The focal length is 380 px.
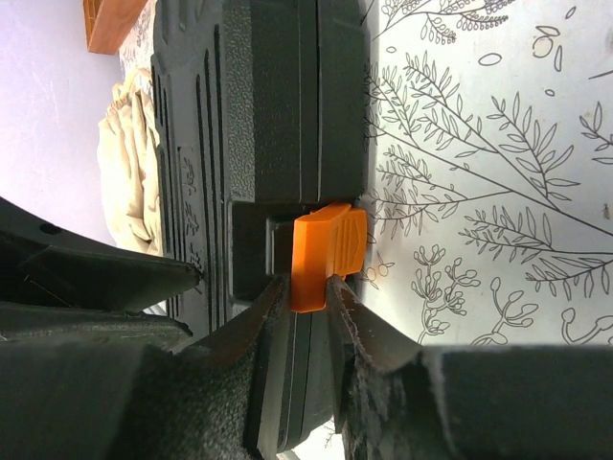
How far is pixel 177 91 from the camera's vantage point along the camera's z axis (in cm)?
18.5

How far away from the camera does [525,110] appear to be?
116 mm

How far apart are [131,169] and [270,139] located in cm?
45.9

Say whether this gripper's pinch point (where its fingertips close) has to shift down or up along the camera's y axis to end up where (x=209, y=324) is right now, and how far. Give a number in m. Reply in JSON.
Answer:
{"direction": "down", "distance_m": 0.027}

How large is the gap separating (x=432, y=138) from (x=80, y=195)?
0.775 metres

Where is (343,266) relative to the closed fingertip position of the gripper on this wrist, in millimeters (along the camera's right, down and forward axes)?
(15, -5, 9)

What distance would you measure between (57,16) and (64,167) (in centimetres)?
27.6

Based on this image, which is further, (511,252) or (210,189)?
(210,189)

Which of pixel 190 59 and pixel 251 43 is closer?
pixel 251 43

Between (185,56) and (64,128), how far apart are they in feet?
2.264

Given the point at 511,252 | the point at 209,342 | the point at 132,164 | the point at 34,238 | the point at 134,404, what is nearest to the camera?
the point at 134,404

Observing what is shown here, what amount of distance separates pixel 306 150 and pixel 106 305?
152mm

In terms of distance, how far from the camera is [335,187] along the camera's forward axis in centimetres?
15.9

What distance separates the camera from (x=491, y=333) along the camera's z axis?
13.4 cm

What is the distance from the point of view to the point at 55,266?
0.193 metres

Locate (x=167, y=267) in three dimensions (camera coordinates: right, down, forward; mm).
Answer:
(-75, 17, 195)

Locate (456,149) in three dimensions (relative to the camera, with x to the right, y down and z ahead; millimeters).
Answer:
(54, -31, 138)

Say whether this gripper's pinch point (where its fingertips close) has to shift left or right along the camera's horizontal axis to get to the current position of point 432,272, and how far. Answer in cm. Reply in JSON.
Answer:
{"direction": "right", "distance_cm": 5.1}

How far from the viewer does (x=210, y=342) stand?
3.14 inches

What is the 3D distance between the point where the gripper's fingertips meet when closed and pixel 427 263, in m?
0.050

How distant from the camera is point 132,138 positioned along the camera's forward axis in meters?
0.527

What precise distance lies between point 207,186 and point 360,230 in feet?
0.233

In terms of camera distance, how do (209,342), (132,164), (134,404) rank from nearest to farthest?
(134,404), (209,342), (132,164)

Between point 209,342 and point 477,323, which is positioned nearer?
point 209,342

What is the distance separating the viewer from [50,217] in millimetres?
711

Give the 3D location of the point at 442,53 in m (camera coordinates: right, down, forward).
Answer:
(0.049, -0.067, 0.138)

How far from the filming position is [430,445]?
29 mm
